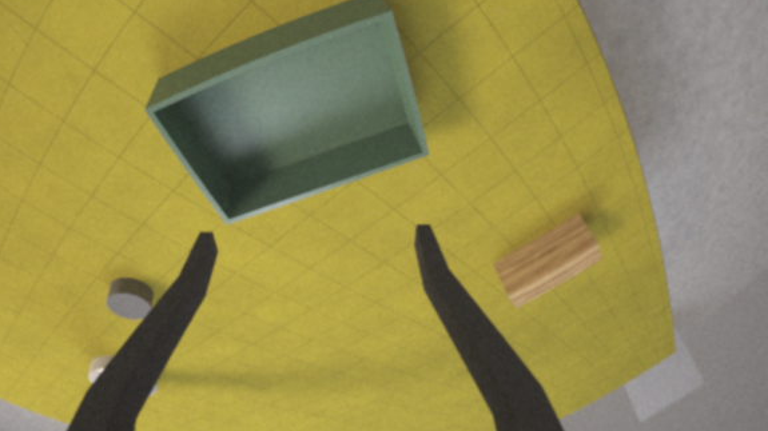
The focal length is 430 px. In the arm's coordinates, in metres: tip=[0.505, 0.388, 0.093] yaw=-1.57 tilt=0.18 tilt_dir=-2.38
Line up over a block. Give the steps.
Block: pixel (548, 260)
Going straight down, the gripper lands at: (291, 57)
Gap right in the picture ~ 0.217 m
Gap up in the picture ~ -0.204 m
Picture right, in the arm's axes = (cos(yaw), sin(yaw)) = (cos(-1.57), sin(-1.57)) = (0.001, -1.000)
Picture up, in the arm's axes = (-sin(yaw), cos(yaw)) = (1.000, 0.001)
Move = gap right * picture right + gap up * picture up = 0.217 * (0.001, -1.000) + (-0.204) * (1.000, 0.001) = (-0.204, -0.217) m
Target = tip + move = (0.505, 0.388) + (-0.204, -0.217) = (0.301, 0.171) m
Length of the move = sqrt((-0.204)**2 + (-0.217)**2) = 0.298 m
Lined up to begin with (within 0.02 m)? 0.298 >= 0.02, so no
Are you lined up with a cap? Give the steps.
Cap: pixel (130, 298)
Going straight down, the gripper lands at: (291, 57)
Gap right in the picture ~ -0.165 m
Gap up in the picture ~ -0.190 m
Picture right, in the arm's axes = (cos(yaw), sin(yaw)) = (cos(-1.57), sin(-1.57)) = (0.001, -1.000)
Picture up, in the arm's axes = (-sin(yaw), cos(yaw)) = (1.000, 0.001)
Move = gap right * picture right + gap up * picture up = -0.165 * (0.001, -1.000) + (-0.190) * (1.000, 0.001) = (-0.190, 0.165) m
Target = tip + move = (0.505, 0.388) + (-0.190, 0.165) = (0.315, 0.553) m
Length of the move = sqrt((-0.190)**2 + 0.165**2) = 0.252 m
Lined up (within 0.02 m)? 0.252 >= 0.02, so no
